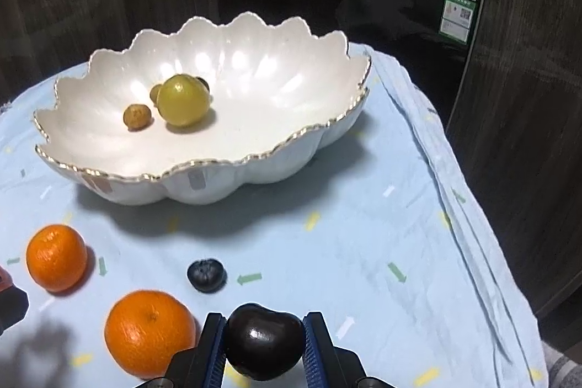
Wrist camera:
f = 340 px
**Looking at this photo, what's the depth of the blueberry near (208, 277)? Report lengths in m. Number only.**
0.19

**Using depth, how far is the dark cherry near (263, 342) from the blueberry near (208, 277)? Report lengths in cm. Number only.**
9

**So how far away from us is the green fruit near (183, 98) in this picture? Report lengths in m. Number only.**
0.27

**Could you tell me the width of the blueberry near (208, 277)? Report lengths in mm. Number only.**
22

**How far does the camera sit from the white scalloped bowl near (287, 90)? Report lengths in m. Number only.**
0.32

